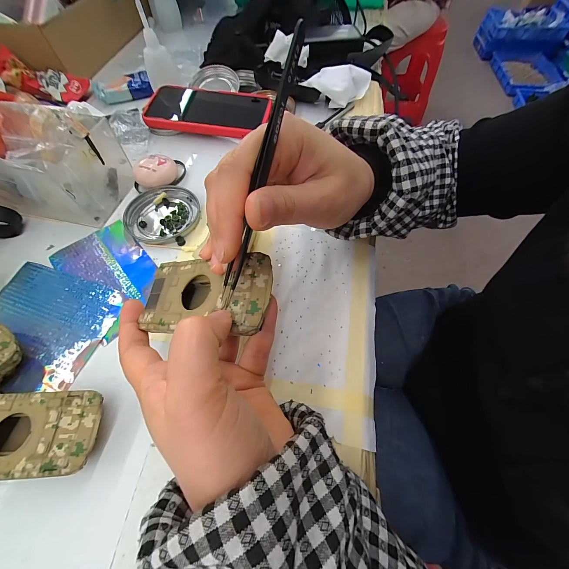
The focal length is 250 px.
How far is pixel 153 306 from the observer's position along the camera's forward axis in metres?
0.174

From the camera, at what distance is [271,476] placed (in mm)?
93

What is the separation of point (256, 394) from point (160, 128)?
0.375 m

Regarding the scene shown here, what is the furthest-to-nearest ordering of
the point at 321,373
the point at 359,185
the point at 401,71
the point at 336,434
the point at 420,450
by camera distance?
the point at 401,71
the point at 420,450
the point at 321,373
the point at 336,434
the point at 359,185

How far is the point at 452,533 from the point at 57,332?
1.452 feet

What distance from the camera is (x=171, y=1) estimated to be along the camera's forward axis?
1.654 feet

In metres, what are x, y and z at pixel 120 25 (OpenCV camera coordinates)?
(-0.291, -0.459, 0.451)

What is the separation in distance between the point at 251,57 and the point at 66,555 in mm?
621

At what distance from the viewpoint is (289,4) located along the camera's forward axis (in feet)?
1.522

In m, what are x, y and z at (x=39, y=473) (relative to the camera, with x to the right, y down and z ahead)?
(-0.152, 0.117, 0.158)

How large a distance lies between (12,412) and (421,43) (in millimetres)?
2094

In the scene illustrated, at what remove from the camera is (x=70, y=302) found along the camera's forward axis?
237 mm

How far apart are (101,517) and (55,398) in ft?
0.276

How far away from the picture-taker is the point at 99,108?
1.264ft

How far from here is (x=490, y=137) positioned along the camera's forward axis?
25.3 centimetres

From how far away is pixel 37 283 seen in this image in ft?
0.808

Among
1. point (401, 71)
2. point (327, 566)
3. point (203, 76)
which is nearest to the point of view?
point (327, 566)

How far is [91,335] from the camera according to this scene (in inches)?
8.75

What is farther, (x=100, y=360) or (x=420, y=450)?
(x=420, y=450)

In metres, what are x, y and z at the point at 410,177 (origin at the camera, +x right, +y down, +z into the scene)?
(0.089, -0.075, 0.180)

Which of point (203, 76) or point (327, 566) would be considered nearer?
point (327, 566)

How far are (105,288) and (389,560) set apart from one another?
0.283 metres

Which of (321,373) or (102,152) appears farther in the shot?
(102,152)
